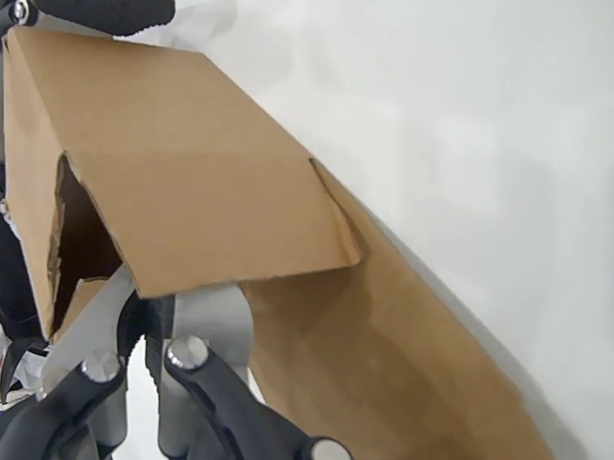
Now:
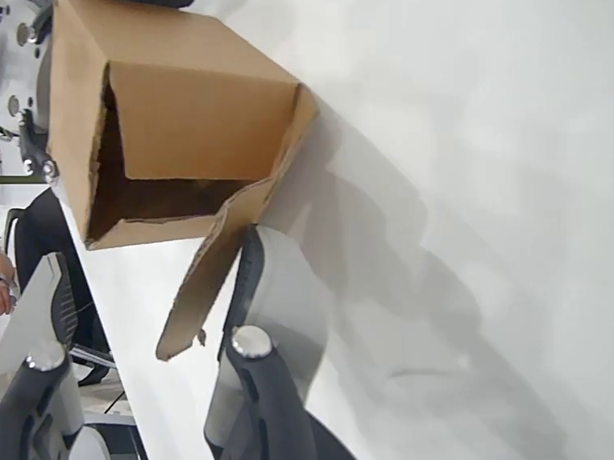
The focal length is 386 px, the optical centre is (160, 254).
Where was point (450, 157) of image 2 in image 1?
[473, 272]
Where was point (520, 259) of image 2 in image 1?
[546, 411]
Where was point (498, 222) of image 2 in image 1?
[524, 363]
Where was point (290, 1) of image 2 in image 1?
[284, 37]
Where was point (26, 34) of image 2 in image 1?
out of view
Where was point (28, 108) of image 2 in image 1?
out of view
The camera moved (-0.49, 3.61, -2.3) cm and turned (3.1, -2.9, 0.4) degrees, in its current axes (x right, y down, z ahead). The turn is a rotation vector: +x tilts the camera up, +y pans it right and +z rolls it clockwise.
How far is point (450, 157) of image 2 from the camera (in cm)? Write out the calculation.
Same point in image 1: (473, 272)
Lens distortion: too large to triangulate
Depth by eye: about 10.6 cm
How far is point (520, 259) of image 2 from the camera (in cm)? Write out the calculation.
Same point in image 1: (546, 411)
Lens distortion: too large to triangulate
Depth by eye: about 9.3 cm
